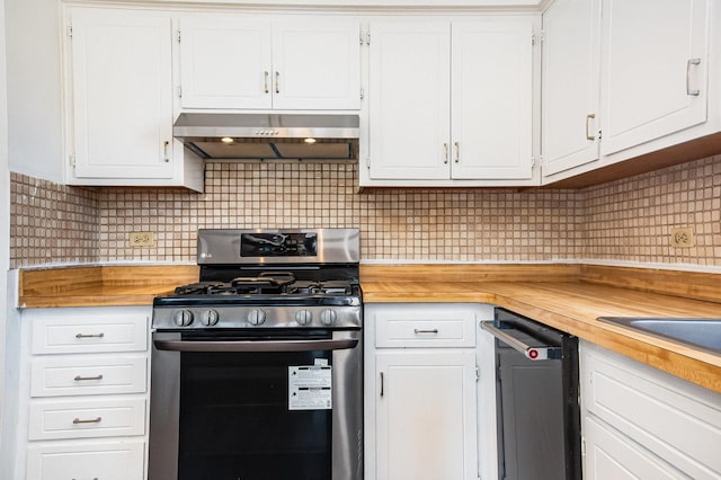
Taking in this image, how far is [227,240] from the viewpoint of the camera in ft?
6.93

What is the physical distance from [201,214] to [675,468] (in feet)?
6.77

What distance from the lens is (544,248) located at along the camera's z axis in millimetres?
2205

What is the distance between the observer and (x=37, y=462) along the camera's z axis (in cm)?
152

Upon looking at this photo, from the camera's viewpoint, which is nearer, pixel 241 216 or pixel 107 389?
pixel 107 389

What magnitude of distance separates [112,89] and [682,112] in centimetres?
213

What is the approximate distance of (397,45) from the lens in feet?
6.18

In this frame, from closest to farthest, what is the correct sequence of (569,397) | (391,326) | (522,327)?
1. (569,397)
2. (522,327)
3. (391,326)

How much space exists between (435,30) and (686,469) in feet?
5.89

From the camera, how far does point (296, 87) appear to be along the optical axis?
1.87 m

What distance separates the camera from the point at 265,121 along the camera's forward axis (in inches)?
69.2

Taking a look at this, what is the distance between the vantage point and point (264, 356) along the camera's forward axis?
153 centimetres

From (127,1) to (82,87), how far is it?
43 centimetres

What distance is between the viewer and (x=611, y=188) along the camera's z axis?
1.96m

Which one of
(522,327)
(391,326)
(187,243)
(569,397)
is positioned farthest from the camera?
(187,243)

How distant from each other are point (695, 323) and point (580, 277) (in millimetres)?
1126

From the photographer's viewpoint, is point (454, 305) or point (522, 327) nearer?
point (522, 327)

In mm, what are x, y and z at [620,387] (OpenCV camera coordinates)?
(586, 332, 934)

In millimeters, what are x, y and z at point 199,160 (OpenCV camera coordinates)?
(-812, -402, 2094)

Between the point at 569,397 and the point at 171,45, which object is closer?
the point at 569,397

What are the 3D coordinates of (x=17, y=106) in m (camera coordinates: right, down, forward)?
(-1.31, -0.51, 1.58)

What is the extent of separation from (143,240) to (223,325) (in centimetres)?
92

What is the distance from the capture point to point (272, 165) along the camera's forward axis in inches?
85.9
